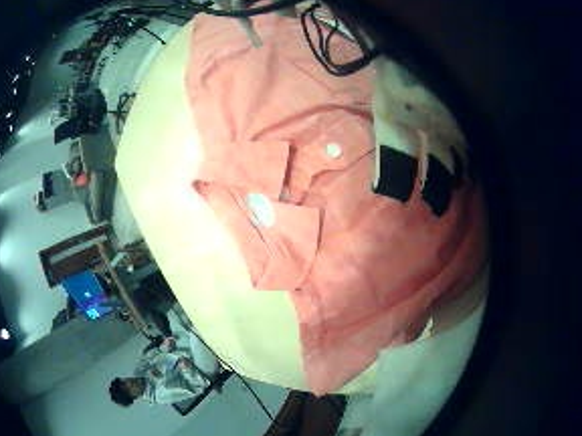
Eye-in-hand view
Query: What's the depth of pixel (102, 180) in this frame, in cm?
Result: I'd say 117.7 centimetres.
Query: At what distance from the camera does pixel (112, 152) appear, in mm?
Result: 1238 millimetres from the camera.
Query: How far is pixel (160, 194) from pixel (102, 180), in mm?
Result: About 2931 millimetres.
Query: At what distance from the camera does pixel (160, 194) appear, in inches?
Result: 8.3 inches, roughly.
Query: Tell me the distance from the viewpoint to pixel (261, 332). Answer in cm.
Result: Roughly 21.1 centimetres from the viewpoint.
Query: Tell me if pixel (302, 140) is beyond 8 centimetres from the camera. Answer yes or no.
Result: yes
